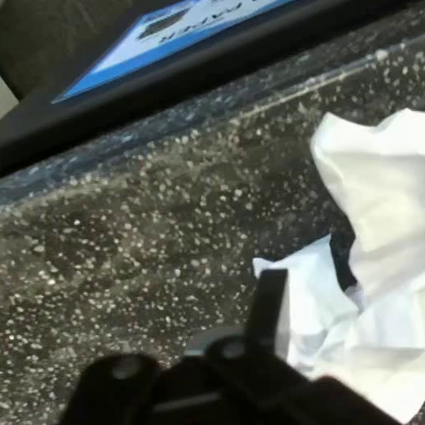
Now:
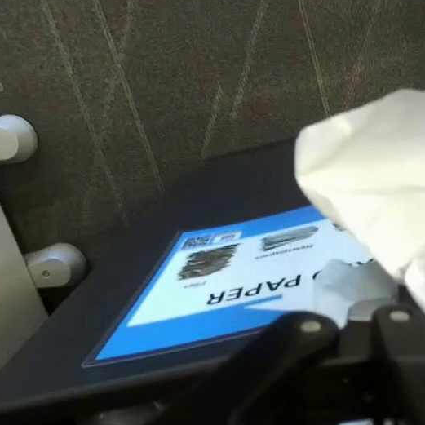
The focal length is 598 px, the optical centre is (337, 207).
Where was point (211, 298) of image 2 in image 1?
[163, 38]
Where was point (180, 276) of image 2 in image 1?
[139, 38]
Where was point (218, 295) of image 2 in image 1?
[169, 36]
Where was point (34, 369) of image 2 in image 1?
[14, 119]
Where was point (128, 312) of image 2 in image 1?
[93, 67]
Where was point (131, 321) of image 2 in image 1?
[95, 71]
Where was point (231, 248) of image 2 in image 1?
[185, 10]
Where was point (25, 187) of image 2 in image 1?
[7, 38]
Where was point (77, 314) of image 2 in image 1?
[49, 83]
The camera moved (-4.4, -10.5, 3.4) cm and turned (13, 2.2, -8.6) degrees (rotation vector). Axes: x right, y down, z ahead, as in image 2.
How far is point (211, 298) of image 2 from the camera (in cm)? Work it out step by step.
Match in image 1: (163, 38)
Lens distortion: small
Corrected for the turn = (163, 38) rotated by (-13, -2.2, 8.6) degrees = (162, 152)
Shift in y = 152 - 298 = -146 px
Pixels from centre = 152 - 207 = -55 px
Depth = (focal length · move down - pixels from centre · move ahead) / shift = (598 · (-10.5) - (-55) · 3.4) / (-146) = (-6279 - (-187)) / (-146) = -6092 / (-146) = 41.7 cm
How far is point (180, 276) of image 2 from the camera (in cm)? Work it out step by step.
Match in image 1: (139, 38)
Lens distortion: small
Corrected for the turn = (139, 38) rotated by (-13, -2.2, 8.6) degrees = (139, 148)
Shift in y = 148 - 276 = -128 px
Pixels from centre = 148 - 207 = -59 px
Depth = (focal length · move down - pixels from centre · move ahead) / shift = (598 · (-10.5) - (-59) · 3.4) / (-128) = (-6279 - (-200.6)) / (-128) = -6078.4 / (-128) = 47.5 cm
